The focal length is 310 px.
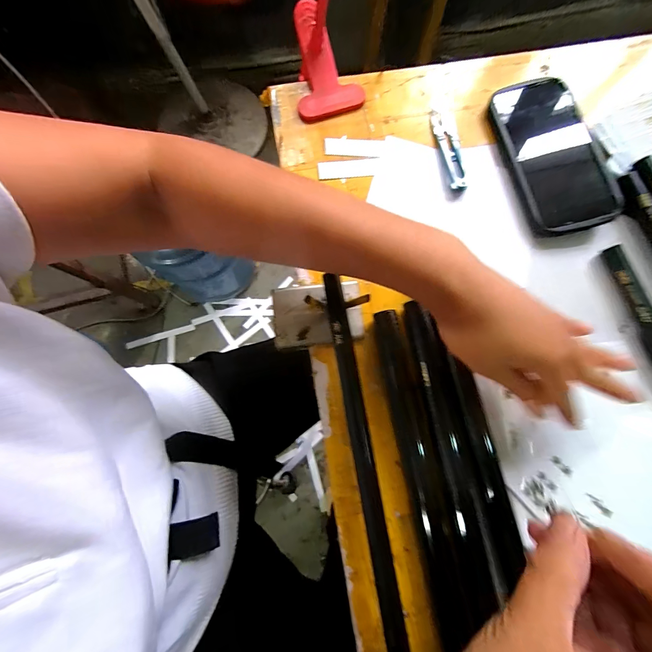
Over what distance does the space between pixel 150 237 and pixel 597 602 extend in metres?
0.33

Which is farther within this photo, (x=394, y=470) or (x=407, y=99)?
(x=407, y=99)

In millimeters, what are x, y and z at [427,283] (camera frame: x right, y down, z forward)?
(62, -26, 192)

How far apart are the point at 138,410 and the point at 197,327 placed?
78.7cm

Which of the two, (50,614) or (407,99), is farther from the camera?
(407,99)

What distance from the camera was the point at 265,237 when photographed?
222mm

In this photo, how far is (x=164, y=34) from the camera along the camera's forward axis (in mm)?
856

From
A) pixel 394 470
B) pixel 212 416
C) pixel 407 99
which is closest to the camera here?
pixel 394 470

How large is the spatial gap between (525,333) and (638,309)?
0.18 meters

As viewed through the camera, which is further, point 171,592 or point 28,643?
point 171,592

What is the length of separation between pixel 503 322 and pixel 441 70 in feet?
1.05

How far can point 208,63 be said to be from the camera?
48.73 inches

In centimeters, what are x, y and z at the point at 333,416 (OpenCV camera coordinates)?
(0.7, 8.0, 27.9)

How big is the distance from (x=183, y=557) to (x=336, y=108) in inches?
18.91

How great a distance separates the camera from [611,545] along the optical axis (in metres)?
0.14

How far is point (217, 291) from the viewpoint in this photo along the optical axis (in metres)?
1.01

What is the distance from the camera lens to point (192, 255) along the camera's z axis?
726 millimetres

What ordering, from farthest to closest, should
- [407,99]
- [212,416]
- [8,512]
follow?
[212,416] → [407,99] → [8,512]

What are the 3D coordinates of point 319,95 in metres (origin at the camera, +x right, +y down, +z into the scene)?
(-0.007, -0.247, 0.337)

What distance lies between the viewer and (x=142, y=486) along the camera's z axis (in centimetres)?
27.1

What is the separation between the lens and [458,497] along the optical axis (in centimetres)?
25.3

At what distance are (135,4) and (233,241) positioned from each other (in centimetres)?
101.2

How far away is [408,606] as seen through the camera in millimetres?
251
